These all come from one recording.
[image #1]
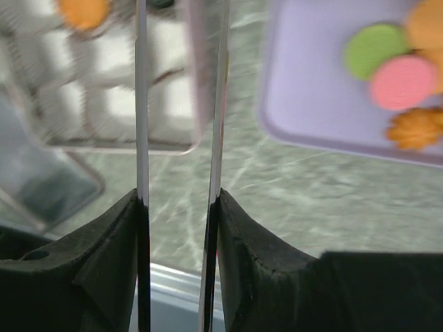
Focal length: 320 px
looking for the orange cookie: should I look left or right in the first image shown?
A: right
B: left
B
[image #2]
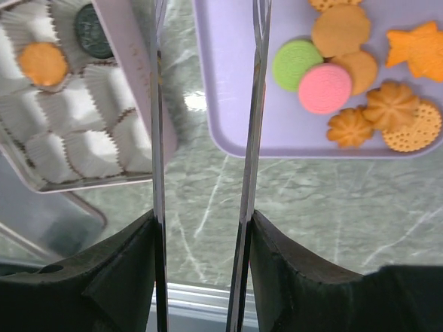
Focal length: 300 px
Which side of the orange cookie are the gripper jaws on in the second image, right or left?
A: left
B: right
A
